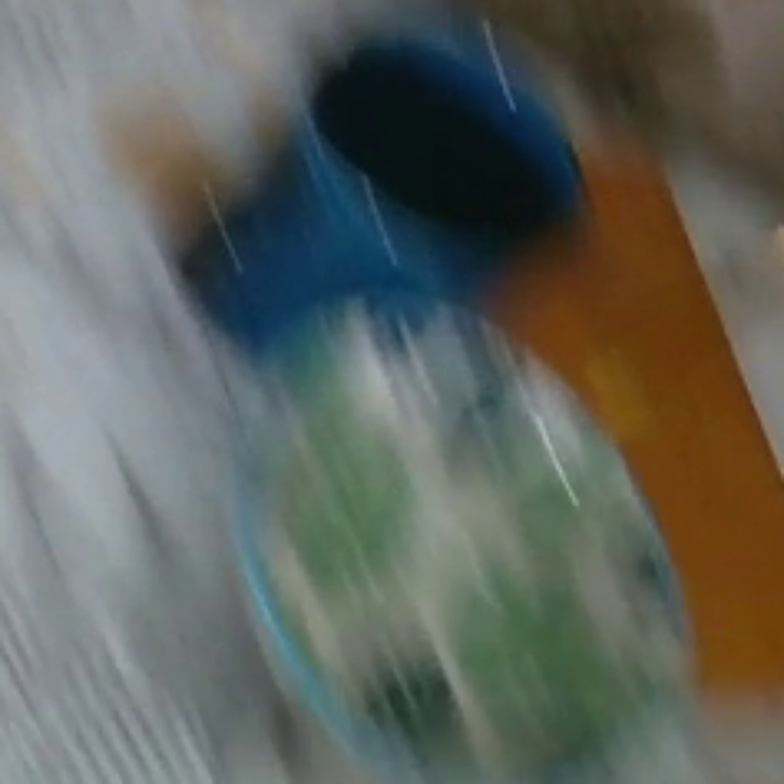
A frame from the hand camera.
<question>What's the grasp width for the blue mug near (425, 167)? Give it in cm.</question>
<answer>around 6.5 cm</answer>
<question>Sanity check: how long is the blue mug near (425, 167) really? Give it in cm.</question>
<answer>around 11.4 cm</answer>
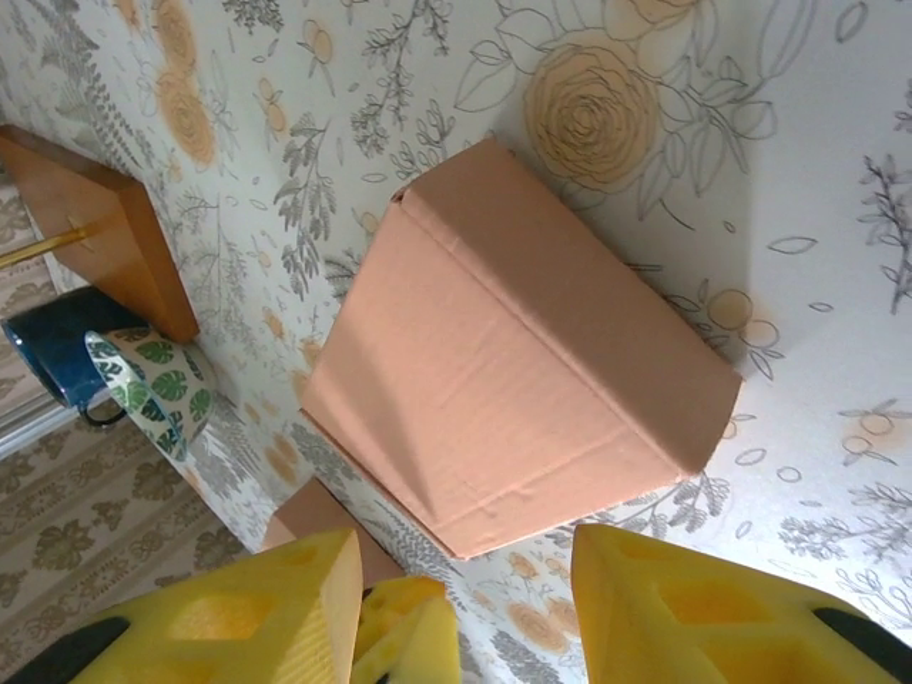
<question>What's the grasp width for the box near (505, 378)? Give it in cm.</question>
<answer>around 9.6 cm</answer>
